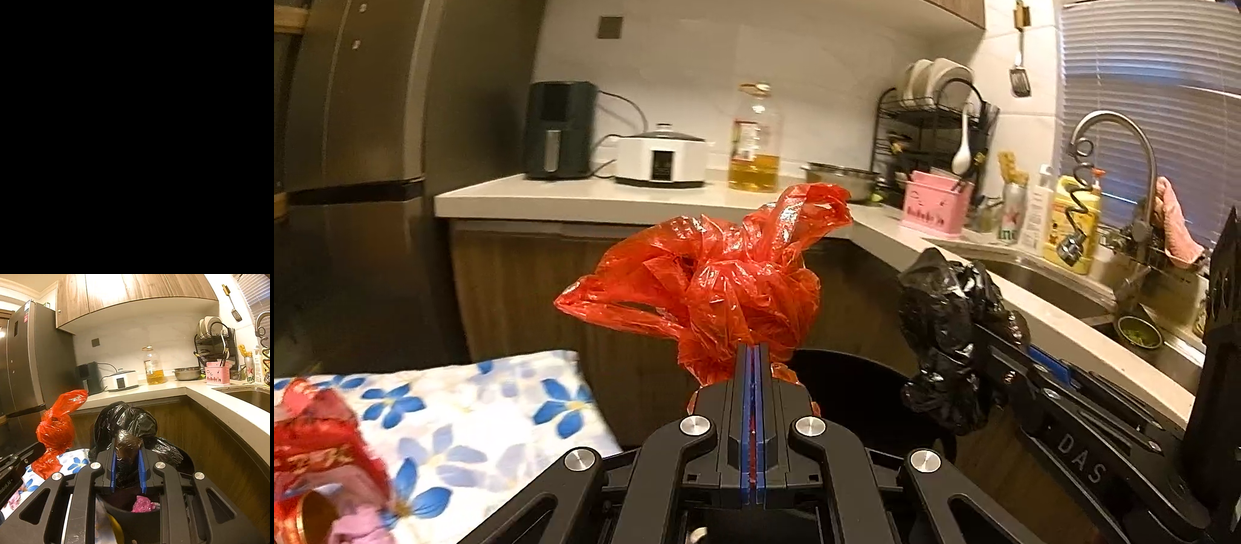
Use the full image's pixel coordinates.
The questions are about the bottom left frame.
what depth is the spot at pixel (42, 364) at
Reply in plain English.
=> Its depth is about 0.762 m.
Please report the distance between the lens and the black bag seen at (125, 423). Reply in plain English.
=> Roughly 0.114 m from the viewpoint.
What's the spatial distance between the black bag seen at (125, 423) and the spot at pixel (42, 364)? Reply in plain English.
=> It comes to 1.025 m.
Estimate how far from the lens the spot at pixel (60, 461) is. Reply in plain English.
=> Somewhere near 0.442 m.
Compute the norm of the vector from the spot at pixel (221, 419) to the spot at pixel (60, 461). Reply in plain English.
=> Around 0.608 m, point to point.
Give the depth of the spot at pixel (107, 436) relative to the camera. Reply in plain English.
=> Around 0.112 m.
